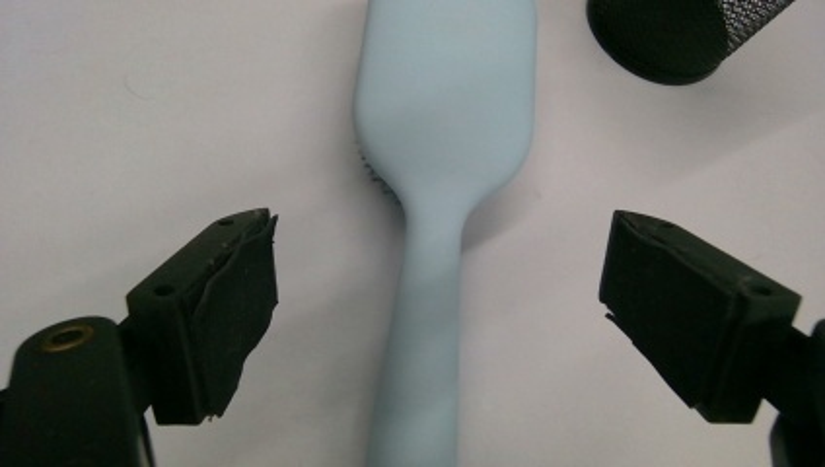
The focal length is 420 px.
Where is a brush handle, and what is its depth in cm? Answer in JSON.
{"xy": [413, 442], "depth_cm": 12.9}
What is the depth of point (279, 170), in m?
0.18
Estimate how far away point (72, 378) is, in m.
0.06
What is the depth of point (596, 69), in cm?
22.6
